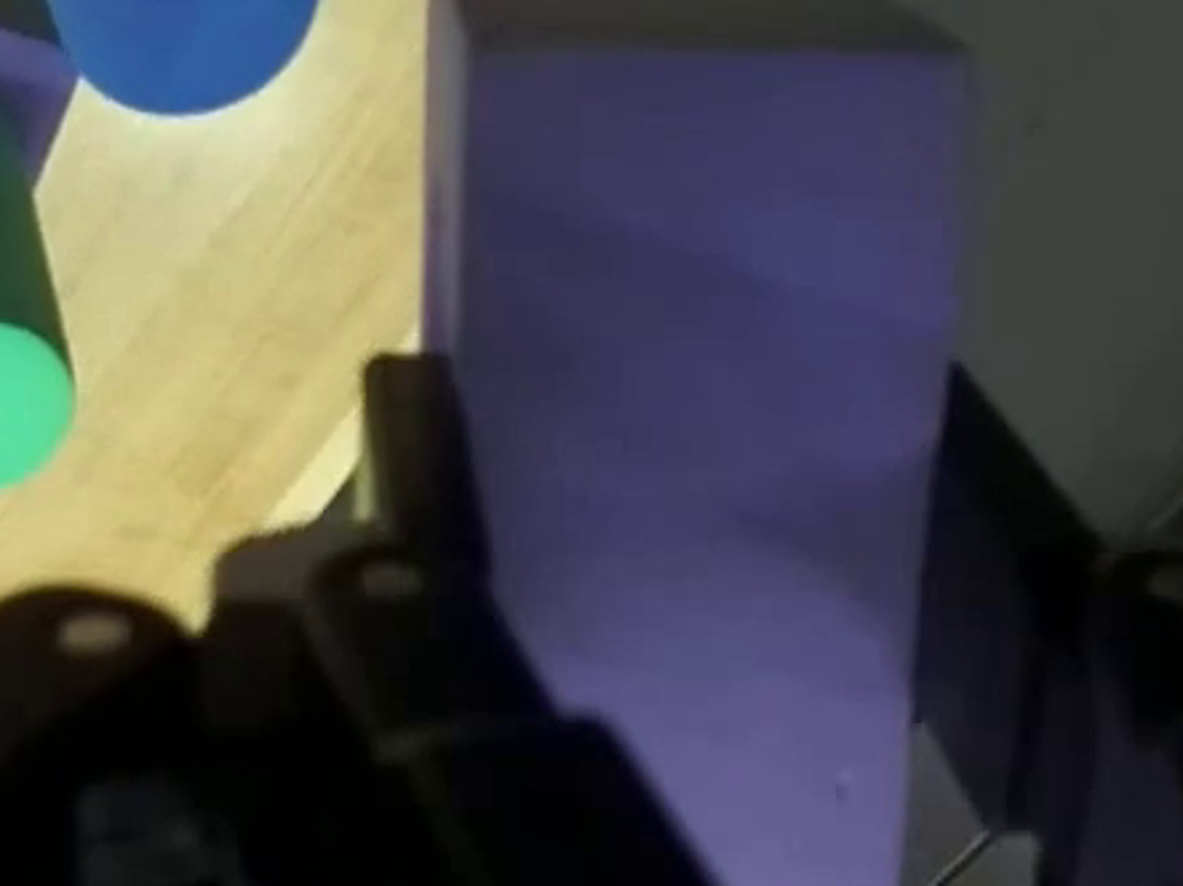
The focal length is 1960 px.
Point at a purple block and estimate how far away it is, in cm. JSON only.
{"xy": [698, 110], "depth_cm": 14.8}
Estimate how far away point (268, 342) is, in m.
0.69
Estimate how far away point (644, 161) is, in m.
0.15
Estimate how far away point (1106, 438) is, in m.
2.35
